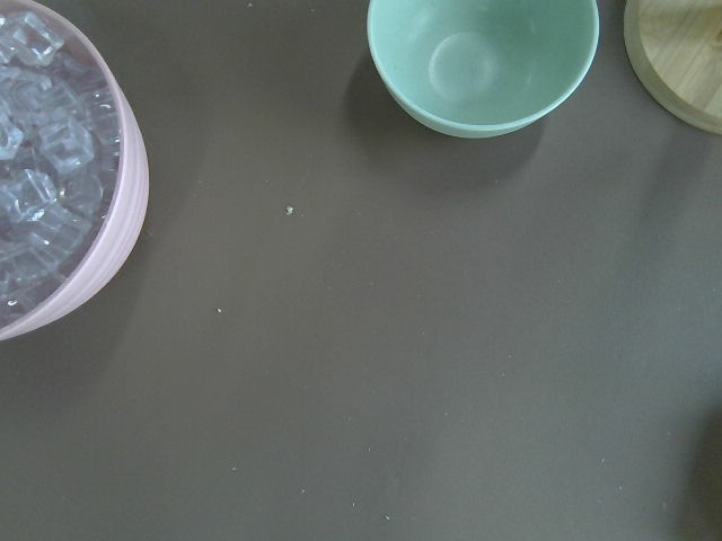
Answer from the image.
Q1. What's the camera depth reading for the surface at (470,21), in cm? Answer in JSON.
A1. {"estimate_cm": 35.5}

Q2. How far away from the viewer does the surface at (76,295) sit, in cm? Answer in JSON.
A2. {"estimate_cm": 27.5}

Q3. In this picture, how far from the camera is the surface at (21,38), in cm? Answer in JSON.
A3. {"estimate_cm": 29.4}

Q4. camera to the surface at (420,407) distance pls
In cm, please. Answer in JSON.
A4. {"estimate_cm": 33.2}

